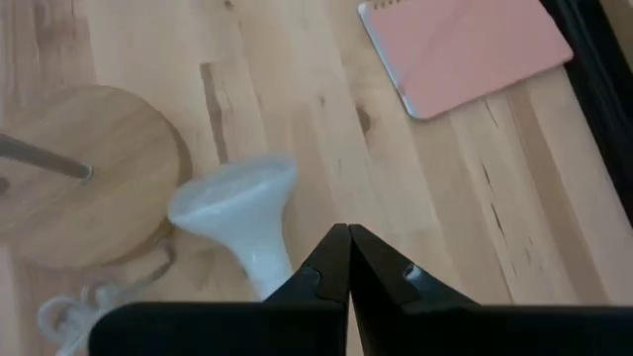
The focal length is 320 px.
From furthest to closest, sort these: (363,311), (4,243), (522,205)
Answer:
1. (522,205)
2. (4,243)
3. (363,311)

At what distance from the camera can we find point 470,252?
28.2cm

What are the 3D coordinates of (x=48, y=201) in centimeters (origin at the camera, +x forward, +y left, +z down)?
(24.0, 20.4, 1.7)

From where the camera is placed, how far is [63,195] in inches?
9.44

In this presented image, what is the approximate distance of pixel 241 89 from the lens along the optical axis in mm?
289

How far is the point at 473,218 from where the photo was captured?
0.943 ft

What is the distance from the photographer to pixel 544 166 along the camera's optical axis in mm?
302

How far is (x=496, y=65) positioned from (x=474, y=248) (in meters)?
0.179

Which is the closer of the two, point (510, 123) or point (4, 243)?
point (4, 243)

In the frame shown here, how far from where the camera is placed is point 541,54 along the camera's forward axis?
0.317 m

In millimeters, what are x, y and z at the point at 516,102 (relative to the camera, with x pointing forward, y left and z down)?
(311, -195, -75)

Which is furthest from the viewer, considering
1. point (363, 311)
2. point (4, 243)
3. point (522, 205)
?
point (522, 205)

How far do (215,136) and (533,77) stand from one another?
1.033 ft

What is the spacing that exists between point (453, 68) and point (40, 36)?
380 mm

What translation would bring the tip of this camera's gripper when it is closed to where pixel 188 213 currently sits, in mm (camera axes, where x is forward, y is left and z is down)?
(115, 101, 5)

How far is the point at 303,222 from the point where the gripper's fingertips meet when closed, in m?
0.167

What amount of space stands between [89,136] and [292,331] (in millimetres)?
276

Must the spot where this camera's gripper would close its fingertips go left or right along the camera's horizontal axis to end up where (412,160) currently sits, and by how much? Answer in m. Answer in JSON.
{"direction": "right", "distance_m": 0.076}

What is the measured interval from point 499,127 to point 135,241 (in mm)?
334

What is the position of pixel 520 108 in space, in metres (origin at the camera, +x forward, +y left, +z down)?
(0.310, -0.198, -0.069)

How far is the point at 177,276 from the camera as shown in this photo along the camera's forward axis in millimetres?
258

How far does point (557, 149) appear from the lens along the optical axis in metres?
0.306

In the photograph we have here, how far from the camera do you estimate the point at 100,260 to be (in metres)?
0.236

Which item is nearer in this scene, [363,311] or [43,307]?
[363,311]

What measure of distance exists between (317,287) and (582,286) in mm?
337

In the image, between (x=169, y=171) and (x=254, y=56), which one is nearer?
(x=169, y=171)

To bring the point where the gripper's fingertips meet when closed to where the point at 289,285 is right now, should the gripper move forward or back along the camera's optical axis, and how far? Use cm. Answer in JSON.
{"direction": "back", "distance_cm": 4.5}
